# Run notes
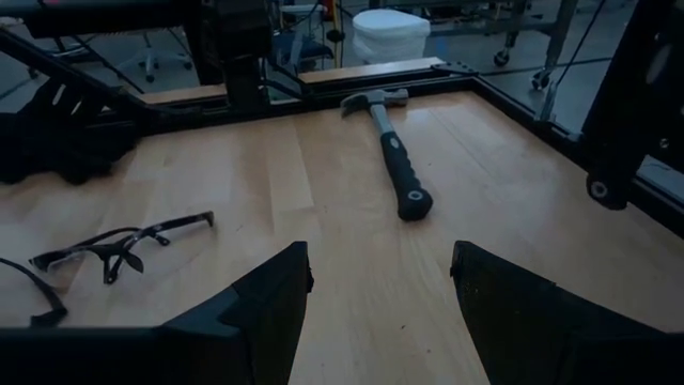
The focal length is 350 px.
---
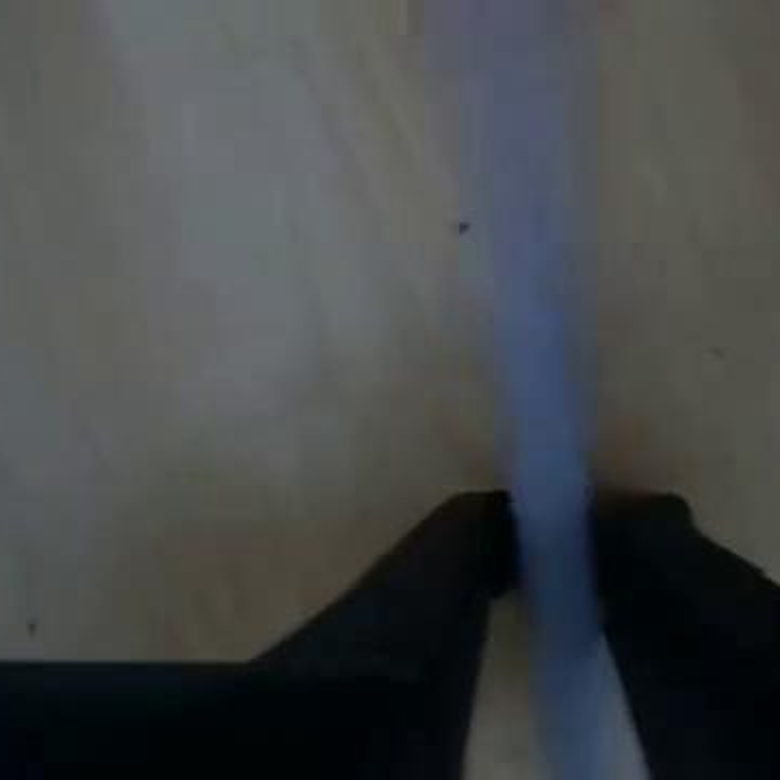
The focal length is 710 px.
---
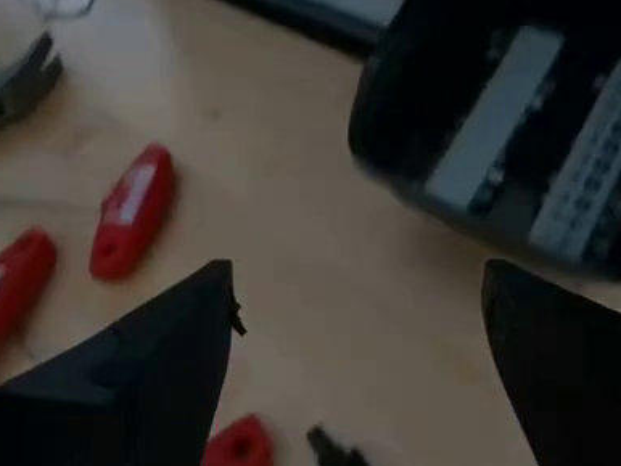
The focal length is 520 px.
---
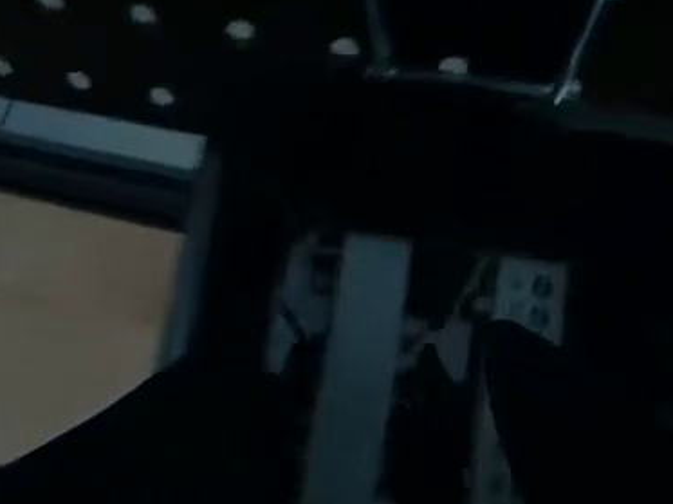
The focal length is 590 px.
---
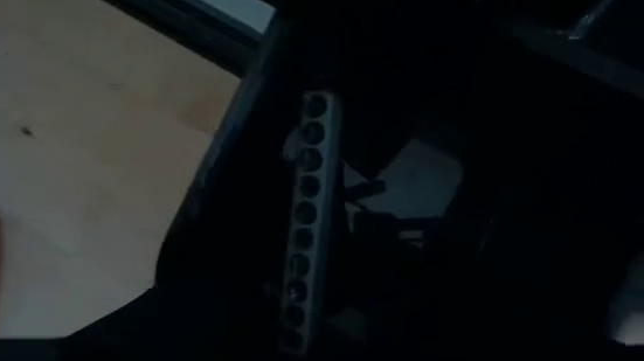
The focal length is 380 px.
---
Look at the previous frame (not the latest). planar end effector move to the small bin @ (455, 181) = right: 2.1 cm, then up: 2.2 cm
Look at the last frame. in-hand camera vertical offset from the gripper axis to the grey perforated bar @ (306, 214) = up: 1.3 cm
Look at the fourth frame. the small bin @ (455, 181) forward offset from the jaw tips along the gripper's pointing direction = 3.1 cm
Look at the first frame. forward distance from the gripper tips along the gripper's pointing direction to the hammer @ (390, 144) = 30.8 cm
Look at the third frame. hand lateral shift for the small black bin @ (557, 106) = right: 8.3 cm
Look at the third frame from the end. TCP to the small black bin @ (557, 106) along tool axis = 9.4 cm
